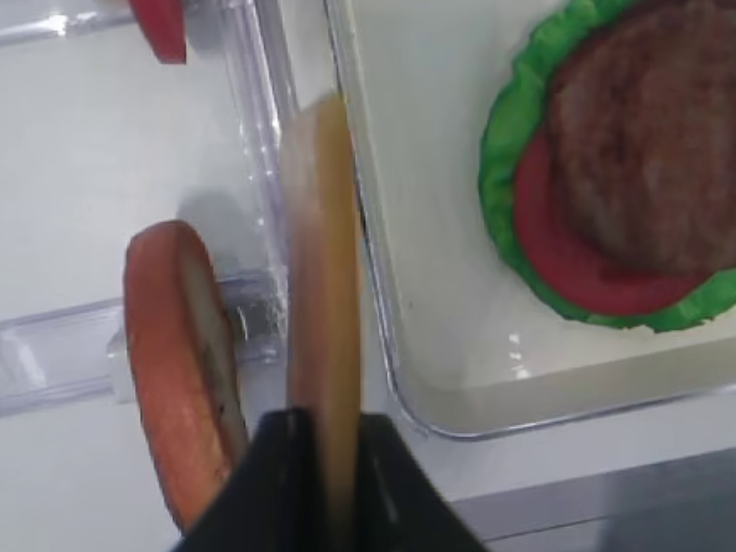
Check the photo: how much farther is the spot at pixel <701, 495> than the spot at pixel <21, 273>? Use cm. Answer in JSON.

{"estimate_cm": 5.3}

Check the photo: how much farther is the spot at pixel <127, 415> than the spot at pixel <212, 544>? Use cm. Answer in JSON.

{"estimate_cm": 22.5}

Check the photo: how much farther is the spot at pixel <704, 351> than the spot at pixel <664, 273>? Use cm. Answer in JSON.

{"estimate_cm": 5.0}

How far back from the lens is the spot at pixel <577, 259>? Use cm. Answer in JSON.

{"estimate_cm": 27.8}

Report the point-to-point distance between the spot at pixel <577, 259> and the spot at pixel <21, 273>. Use cm. Answer in JSON.

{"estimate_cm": 19.4}

what's the real distance the spot at pixel <212, 544> to the spot at pixel <127, 415>
Use cm. Answer in JSON.

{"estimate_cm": 23.9}

